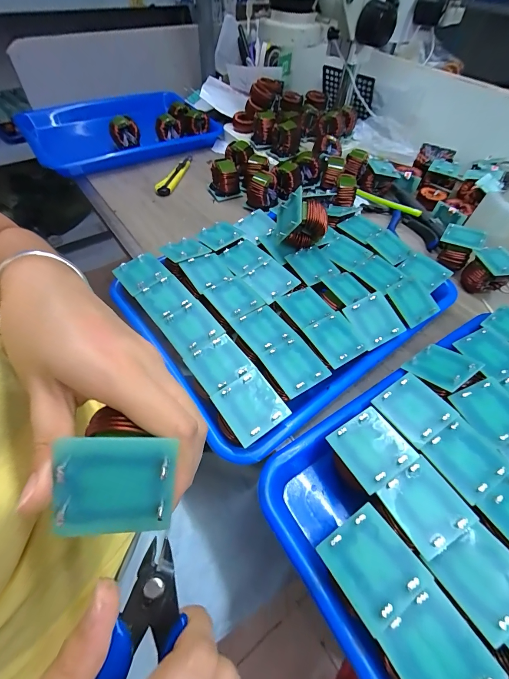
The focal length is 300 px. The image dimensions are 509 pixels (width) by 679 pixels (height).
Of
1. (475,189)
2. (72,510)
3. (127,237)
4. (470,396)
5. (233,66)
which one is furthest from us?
(233,66)

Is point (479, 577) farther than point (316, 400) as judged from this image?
No

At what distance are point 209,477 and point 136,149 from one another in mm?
563

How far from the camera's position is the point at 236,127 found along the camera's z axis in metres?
0.594

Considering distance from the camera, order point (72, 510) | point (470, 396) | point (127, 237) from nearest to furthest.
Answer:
point (72, 510) → point (470, 396) → point (127, 237)

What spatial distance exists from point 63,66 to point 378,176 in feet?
2.961

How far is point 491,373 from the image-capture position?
0.846 ft

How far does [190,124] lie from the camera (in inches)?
23.18

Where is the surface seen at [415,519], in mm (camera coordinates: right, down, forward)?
(104, 116, 192)

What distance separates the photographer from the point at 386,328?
0.285m

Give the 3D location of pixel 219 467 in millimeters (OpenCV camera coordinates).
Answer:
(-41, 148, 343)

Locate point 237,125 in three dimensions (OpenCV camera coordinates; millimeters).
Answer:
(-33, -423, 591)

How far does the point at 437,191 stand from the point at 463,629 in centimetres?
57.0

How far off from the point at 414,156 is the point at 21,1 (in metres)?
1.381

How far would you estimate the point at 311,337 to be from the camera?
0.897 feet

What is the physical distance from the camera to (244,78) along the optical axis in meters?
0.692

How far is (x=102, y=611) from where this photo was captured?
10.6 cm

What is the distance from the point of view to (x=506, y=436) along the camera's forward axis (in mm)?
224

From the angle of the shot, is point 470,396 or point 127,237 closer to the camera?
point 470,396

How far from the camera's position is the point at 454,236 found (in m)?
0.388

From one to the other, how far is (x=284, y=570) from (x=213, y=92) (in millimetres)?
829

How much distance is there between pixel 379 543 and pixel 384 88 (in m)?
0.779

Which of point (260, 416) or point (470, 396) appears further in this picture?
point (470, 396)
